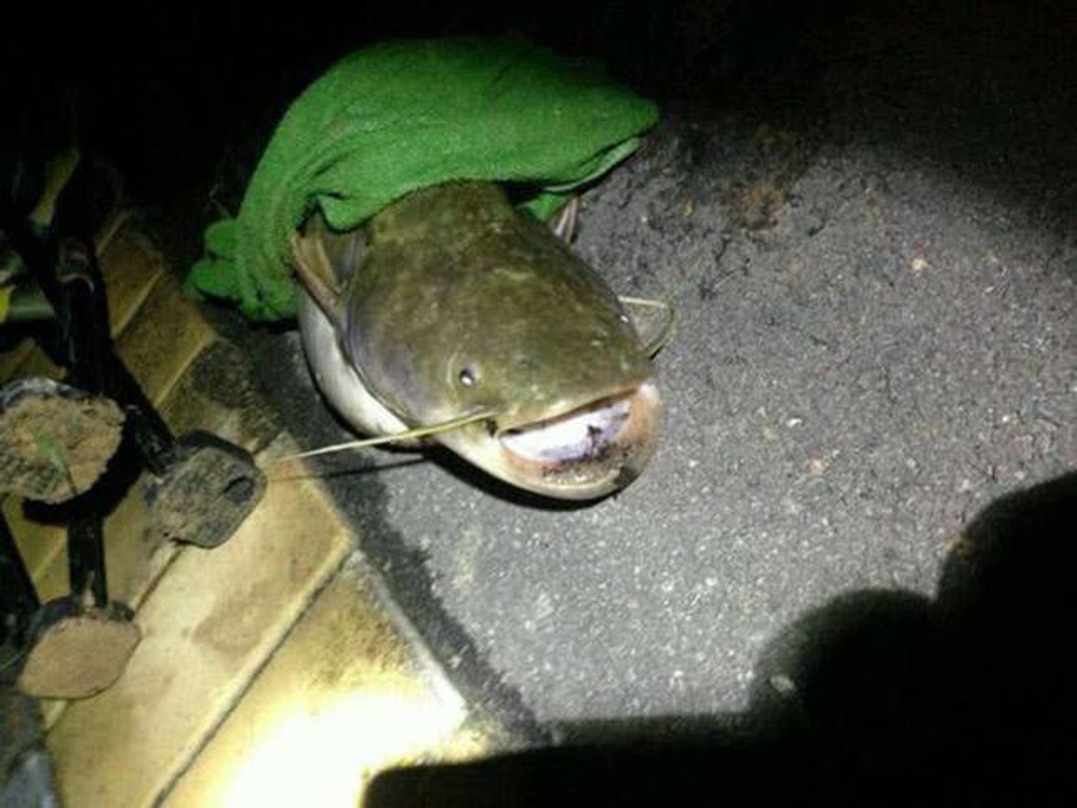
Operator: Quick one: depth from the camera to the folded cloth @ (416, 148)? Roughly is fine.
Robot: 36 in
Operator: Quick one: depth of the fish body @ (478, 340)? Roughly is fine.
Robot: 32 in
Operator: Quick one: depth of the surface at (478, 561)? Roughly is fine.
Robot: 39 in
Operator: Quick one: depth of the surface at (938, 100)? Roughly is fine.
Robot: 36 in
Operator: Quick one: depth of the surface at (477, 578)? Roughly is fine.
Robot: 39 in
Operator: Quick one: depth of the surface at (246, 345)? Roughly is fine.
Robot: 47 in
